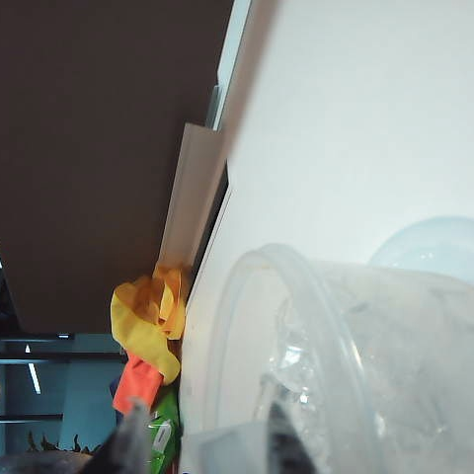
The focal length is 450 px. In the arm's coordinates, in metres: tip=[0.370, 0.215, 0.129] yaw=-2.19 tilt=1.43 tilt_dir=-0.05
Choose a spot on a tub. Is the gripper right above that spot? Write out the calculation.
Tub: pixel (345, 346)
Where the gripper would land: (427, 420)
Gap right in the picture ≈ 0.011 m (measured in the arm's xy plane; from this camera angle, the point appears left of the landing spot)
Gap up in the picture ≈ 0.014 m
Picture right, in the arm's axes = (cos(yaw), sin(yaw)) = (cos(-2.19), sin(-2.19)) = (-0.580, -0.814)
Picture up, in the arm's axes = (-sin(yaw), cos(yaw)) = (0.814, -0.580)
Move = gap right * picture right + gap up * picture up = 0.011 * (-0.580, -0.814) + 0.014 * (0.814, -0.580) = (0.005, -0.017) m
Goal = tip + move = (0.370, 0.215) + (0.005, -0.017) = (0.375, 0.198) m
Distance to move = sqrt(0.005^2 + (-0.017)^2) = 0.018 m
Lined up (within 0.02 m)? 0.018 < 0.02, so yes
